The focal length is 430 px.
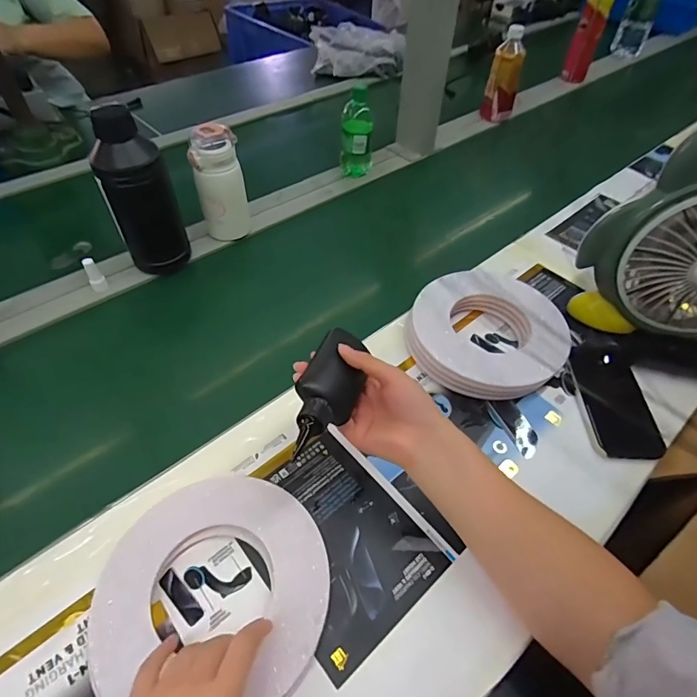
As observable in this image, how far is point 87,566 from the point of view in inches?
15.22

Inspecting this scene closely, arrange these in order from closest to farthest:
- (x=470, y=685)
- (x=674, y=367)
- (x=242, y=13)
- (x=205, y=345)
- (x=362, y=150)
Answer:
(x=470, y=685) < (x=674, y=367) < (x=362, y=150) < (x=205, y=345) < (x=242, y=13)

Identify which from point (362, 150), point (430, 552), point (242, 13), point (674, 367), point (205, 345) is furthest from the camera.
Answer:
point (242, 13)

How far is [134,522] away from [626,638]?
0.423 meters

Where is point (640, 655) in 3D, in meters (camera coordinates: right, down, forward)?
(0.197, 0.208, 0.292)

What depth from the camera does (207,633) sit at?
0.368 m

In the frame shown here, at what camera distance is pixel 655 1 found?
4.129ft

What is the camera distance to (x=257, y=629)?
31.6 cm

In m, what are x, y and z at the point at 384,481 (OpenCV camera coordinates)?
(0.038, 0.141, 0.456)

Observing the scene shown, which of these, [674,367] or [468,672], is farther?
[674,367]

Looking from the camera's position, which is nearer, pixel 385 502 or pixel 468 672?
pixel 468 672

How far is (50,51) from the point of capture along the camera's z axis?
0.917m

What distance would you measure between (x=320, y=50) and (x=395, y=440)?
1234 millimetres

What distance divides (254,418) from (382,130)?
113.6cm

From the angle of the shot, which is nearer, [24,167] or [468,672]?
[468,672]

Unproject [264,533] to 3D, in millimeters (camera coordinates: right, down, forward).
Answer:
(-79, 173, 403)

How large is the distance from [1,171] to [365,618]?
3.266 feet

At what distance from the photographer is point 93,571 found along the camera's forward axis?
1.254ft

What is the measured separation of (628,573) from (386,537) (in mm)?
205

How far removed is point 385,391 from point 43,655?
14.03 inches

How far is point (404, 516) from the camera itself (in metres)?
0.436

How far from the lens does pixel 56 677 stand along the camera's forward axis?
347 mm

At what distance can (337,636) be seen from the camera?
0.371 metres
